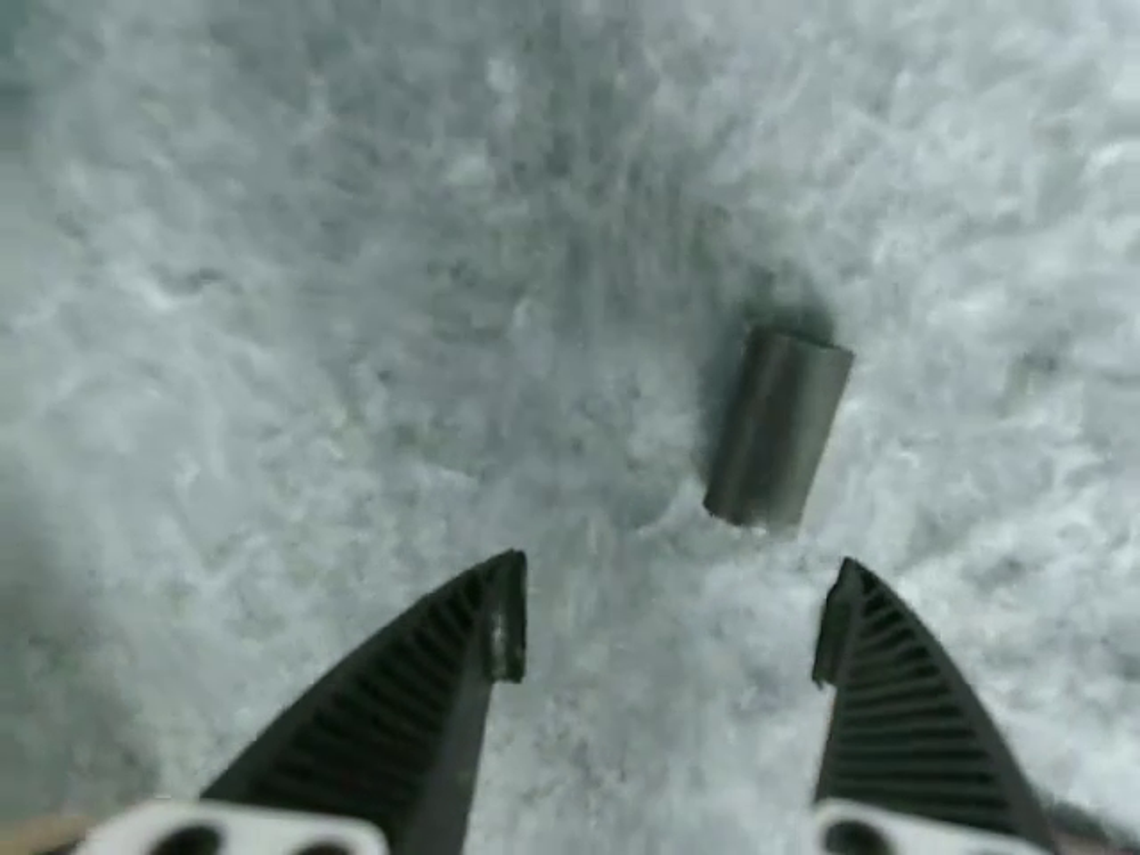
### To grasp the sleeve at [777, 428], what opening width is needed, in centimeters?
1.8 cm

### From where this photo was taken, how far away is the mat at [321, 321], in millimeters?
151 mm

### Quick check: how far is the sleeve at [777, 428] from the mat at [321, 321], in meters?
0.086 m

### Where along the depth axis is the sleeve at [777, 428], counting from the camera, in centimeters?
13.6 cm

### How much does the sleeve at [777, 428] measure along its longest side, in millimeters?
34 mm

